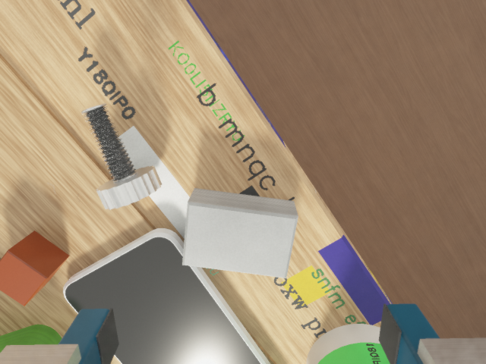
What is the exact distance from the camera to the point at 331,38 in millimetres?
743

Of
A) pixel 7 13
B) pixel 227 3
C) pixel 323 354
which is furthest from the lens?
pixel 227 3

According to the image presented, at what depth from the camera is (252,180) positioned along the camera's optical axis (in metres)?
0.18

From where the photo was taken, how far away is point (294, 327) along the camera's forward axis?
0.21 m

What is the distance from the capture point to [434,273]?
0.91m

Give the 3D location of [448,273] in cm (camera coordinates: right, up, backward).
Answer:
(53.0, -23.8, -90.6)

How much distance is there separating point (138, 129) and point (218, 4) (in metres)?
0.65

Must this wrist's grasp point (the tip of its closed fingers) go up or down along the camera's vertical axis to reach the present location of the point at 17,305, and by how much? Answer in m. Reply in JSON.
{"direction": "down", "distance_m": 0.020}

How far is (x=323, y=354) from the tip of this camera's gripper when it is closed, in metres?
0.09

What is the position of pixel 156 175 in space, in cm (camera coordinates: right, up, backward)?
(-4.1, 0.3, -16.6)

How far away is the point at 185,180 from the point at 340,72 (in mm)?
670

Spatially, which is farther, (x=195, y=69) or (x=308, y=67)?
(x=308, y=67)

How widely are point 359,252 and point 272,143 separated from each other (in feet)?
2.61

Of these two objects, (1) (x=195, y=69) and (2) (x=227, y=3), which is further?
(2) (x=227, y=3)

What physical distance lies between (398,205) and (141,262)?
792 mm

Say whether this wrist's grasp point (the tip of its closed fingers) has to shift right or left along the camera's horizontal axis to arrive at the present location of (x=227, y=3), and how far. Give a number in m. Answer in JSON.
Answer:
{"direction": "left", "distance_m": 0.034}

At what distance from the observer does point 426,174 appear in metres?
0.83

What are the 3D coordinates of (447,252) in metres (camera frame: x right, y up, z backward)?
(0.516, -0.177, -0.887)

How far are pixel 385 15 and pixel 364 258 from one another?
57.0cm

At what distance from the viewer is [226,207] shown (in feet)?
0.54

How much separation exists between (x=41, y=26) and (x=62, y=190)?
0.08 metres

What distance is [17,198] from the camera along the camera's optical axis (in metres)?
0.19

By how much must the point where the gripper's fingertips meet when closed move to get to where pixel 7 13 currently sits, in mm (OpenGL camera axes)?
(-111, 132, -30)

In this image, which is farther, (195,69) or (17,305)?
(17,305)

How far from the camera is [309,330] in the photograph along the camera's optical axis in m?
0.21

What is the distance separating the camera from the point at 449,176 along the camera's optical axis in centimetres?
82.6

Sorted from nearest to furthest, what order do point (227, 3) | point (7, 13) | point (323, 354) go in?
point (7, 13), point (323, 354), point (227, 3)
